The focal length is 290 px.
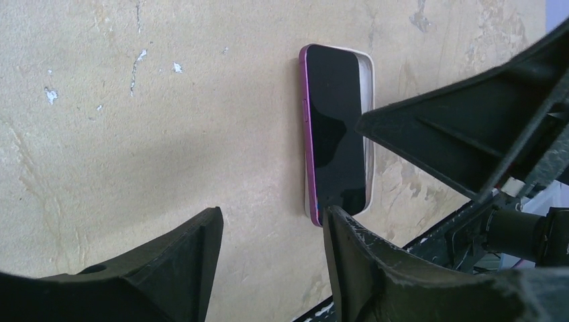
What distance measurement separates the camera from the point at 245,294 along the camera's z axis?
0.763 ft

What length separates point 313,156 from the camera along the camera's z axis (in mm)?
236

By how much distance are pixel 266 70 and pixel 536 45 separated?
6.36 inches

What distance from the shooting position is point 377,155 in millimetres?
299

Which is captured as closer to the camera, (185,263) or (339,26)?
(185,263)

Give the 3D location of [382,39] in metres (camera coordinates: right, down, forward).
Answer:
(0.094, -0.125, 0.287)

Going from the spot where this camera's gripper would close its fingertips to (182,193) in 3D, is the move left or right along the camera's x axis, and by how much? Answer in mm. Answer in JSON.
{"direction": "left", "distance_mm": 66}

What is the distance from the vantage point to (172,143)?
0.19 metres

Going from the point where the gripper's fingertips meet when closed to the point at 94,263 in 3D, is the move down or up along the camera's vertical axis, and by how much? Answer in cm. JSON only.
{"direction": "down", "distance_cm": 3.6}

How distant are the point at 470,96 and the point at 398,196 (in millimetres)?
193

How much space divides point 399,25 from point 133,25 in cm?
25.2

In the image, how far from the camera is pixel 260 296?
0.24 meters

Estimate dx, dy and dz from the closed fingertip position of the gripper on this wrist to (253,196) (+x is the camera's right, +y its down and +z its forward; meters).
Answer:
(-0.020, 0.001, 0.080)

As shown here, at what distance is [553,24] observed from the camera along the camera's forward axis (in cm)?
50.4

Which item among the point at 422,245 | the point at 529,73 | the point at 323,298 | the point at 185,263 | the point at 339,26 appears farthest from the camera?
the point at 422,245

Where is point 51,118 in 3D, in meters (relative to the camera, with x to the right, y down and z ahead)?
(-0.132, -0.025, 0.158)

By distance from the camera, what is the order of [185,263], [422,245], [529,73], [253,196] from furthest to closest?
[422,245] > [253,196] > [529,73] > [185,263]

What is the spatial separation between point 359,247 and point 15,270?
0.19m

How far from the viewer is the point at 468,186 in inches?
5.77

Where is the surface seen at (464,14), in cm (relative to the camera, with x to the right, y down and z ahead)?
(22.2, -18.9, 36.0)

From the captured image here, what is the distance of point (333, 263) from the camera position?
0.13m

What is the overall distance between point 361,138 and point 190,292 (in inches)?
8.23

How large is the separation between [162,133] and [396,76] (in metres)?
0.24

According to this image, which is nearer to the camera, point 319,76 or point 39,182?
point 39,182

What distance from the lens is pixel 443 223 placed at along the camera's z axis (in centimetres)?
37.7

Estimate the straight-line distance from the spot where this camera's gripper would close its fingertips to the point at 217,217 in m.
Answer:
0.03

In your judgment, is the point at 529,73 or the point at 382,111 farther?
the point at 382,111
